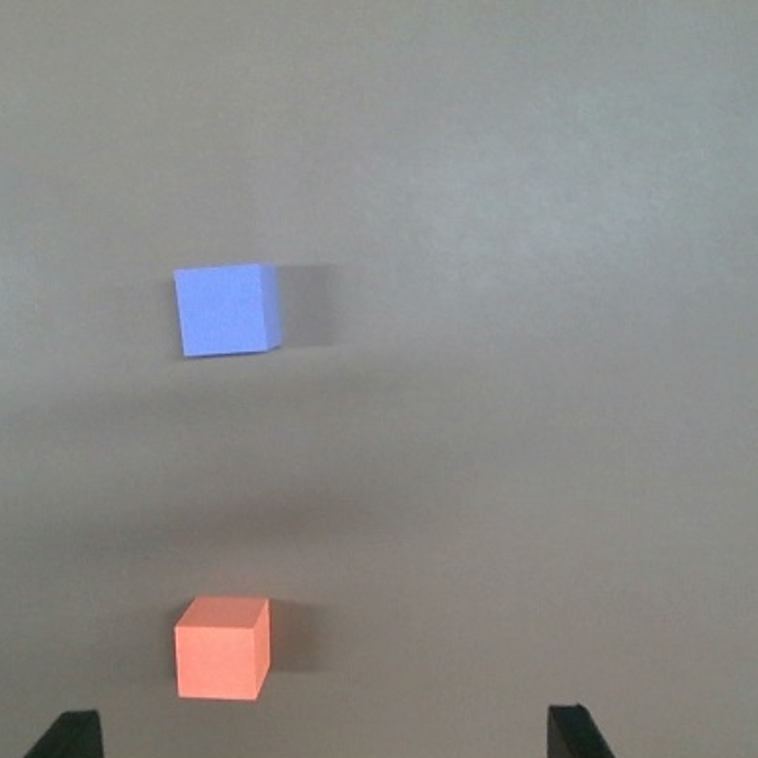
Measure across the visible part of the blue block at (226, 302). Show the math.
True size ≈ 5.8 cm
Opposite edges: (224, 266), (231, 351)
Size in pixels = √((231 - 224)² + (351 - 266)²) = 85 px
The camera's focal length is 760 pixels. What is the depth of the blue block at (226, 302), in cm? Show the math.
Depth = focal length × true size / size in pixels = 760 × 5.8 / 85 = 51.9 cm
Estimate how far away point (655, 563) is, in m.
0.602
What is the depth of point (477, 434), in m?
0.588
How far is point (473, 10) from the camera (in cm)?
52.3
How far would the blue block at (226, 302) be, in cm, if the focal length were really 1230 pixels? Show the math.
Depth = focal length × true size / size in pixels = 1230 × 5.8 / 85 = 83.9 cm
